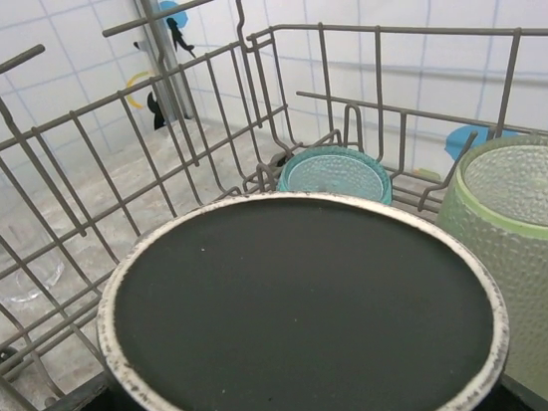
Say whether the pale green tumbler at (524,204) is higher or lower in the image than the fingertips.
The pale green tumbler at (524,204) is higher in the image.

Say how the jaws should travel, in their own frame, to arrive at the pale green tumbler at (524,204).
Move 7.7 cm right, 2.6 cm up and 5.4 cm forward.

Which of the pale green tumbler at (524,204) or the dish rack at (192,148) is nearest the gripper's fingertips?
I'd say the pale green tumbler.

